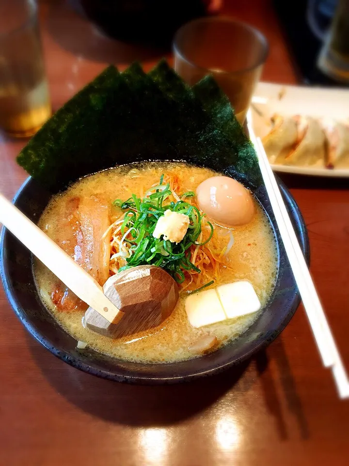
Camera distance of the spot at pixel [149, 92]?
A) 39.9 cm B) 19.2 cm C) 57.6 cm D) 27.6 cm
A
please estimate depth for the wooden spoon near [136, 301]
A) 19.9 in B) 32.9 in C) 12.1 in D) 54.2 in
C
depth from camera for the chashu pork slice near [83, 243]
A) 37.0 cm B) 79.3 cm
A
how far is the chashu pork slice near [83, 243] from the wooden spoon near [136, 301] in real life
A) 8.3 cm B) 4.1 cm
A
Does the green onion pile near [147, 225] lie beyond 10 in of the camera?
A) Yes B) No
A
